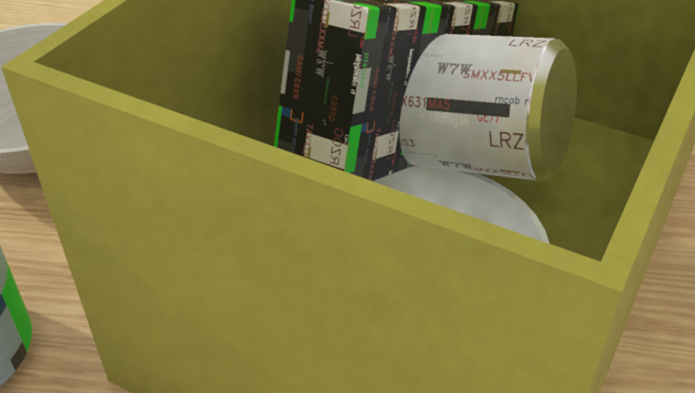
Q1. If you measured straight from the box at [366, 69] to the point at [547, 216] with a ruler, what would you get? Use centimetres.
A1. 16.1 cm

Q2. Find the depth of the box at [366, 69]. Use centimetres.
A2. 34.7 cm

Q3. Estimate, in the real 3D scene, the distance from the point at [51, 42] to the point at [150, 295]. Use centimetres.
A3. 9.7 cm

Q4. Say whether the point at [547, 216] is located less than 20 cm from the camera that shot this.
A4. No

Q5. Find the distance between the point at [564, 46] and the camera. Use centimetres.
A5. 37.9 cm

